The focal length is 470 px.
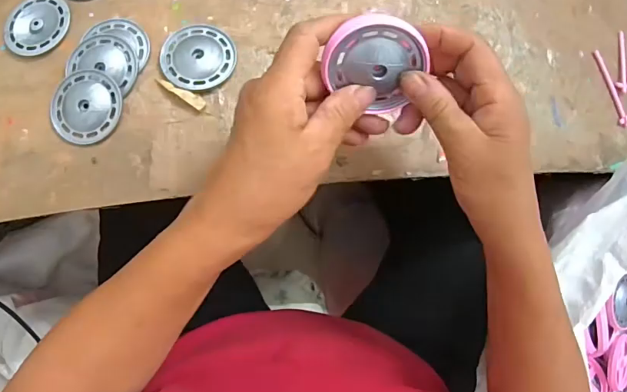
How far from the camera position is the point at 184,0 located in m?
0.352

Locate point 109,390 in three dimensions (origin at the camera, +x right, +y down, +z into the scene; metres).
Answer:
(-0.122, 0.117, 0.249)

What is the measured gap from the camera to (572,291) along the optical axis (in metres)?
0.340

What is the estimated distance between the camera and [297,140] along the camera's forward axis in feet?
0.794

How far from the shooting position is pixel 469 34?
0.253m

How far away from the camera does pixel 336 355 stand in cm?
37.2

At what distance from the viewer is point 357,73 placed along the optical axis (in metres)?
0.275

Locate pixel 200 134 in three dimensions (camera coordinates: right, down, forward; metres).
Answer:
(-0.083, -0.047, 0.345)

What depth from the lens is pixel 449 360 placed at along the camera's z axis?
566 mm

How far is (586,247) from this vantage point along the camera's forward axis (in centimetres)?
34.6

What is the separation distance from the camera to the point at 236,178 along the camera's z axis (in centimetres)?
24.8

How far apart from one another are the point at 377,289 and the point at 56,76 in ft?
1.474

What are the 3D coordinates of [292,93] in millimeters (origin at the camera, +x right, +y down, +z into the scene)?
(-10, -53, 242)
